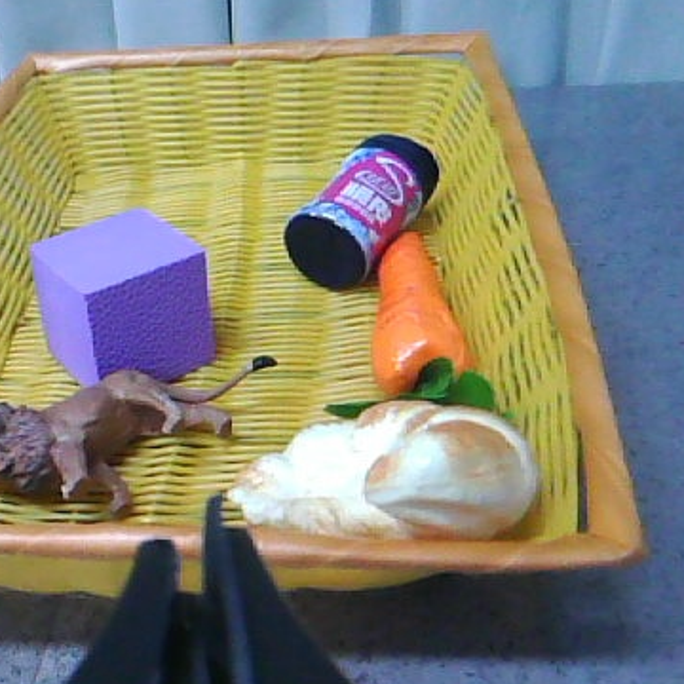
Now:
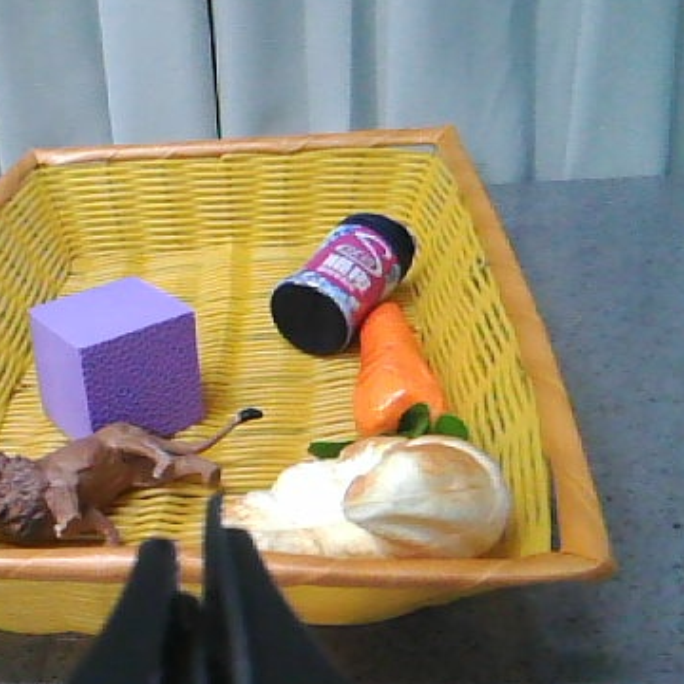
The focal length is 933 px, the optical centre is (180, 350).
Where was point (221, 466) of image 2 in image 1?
[232, 414]
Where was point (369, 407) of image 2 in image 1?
[387, 357]
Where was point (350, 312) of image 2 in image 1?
[369, 246]
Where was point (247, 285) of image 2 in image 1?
[260, 208]
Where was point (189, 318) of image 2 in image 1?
[199, 258]
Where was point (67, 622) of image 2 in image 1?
[76, 584]
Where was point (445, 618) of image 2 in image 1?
[461, 581]
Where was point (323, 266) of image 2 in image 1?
[342, 196]
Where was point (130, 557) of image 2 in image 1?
[136, 537]
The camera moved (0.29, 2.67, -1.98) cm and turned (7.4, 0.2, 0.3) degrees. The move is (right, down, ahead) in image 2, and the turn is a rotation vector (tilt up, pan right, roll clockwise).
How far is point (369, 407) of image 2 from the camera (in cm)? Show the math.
Same point in image 1: (387, 357)
Lens distortion: small
Without the rotation = (387, 357) rotated by (-7.4, -0.2, -0.3) degrees = (386, 477)
Disparity in y = 477 - 407 = 70 px
Pixels from centre = 477 - 350 = 127 px
Depth = (focal length * move down - pixels from centre * move ahead) / disparity = (933 * 2.67 - 127 * (-1.98)) / 70 = (2491.11 - (-251.46)) / 70 = 2742.57 / 70 = 39.2 cm
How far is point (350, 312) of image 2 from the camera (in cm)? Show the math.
Same point in image 1: (369, 246)
Lens distortion: small
Without the rotation = (369, 246) rotated by (-7.4, -0.2, -0.3) degrees = (364, 366)
Disparity in y = 366 - 312 = 54 px
Pixels from centre = 366 - 350 = 16 px
Depth = (focal length * move down - pixels from centre * move ahead) / disparity = (933 * 2.67 - 16 * (-1.98)) / 54 = (2491.11 - (-31.68)) / 54 = 2522.79 / 54 = 46.7 cm
